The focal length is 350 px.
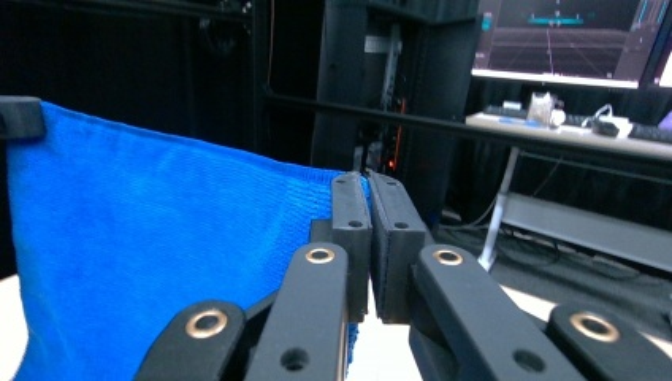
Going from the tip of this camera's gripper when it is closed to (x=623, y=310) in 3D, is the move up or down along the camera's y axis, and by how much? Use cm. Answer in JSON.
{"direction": "down", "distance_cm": 48.2}

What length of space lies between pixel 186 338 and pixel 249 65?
1.569 meters

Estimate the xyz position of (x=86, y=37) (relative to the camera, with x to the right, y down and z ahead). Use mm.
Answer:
(-769, -477, 1056)

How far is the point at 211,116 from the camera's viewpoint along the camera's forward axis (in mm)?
1479

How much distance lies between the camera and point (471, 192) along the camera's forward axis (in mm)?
1949

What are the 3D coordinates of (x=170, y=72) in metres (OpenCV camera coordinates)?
(-0.618, -0.448, 1.286)

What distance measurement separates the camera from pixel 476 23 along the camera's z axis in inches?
52.49

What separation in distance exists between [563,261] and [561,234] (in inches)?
14.78

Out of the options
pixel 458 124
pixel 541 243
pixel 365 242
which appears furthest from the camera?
pixel 541 243

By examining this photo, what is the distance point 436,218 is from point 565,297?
0.625m

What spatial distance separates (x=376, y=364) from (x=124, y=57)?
1.263 m

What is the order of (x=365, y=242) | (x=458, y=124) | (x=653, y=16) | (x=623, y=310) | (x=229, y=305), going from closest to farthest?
(x=229, y=305) → (x=365, y=242) → (x=458, y=124) → (x=653, y=16) → (x=623, y=310)

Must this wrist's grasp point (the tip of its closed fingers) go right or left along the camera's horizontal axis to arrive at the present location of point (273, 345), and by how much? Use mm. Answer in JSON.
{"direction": "left", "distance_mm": 18}

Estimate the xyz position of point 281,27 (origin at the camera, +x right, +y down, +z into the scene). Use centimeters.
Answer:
(-22.4, -68.8, 144.1)

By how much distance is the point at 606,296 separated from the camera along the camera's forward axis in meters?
1.485

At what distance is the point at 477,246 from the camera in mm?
1818

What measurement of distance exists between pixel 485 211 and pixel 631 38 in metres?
0.988

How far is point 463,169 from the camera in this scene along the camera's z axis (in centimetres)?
194.5

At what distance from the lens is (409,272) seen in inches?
3.09

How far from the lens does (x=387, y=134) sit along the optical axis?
2.076 metres

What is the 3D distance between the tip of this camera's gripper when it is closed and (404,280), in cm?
3.5

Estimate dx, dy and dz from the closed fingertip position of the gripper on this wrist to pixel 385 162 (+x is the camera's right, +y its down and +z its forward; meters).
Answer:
(0.309, -0.187, 2.024)

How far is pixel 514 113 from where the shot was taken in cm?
127.7

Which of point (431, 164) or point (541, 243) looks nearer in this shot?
point (431, 164)

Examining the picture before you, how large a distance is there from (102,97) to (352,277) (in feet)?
4.464
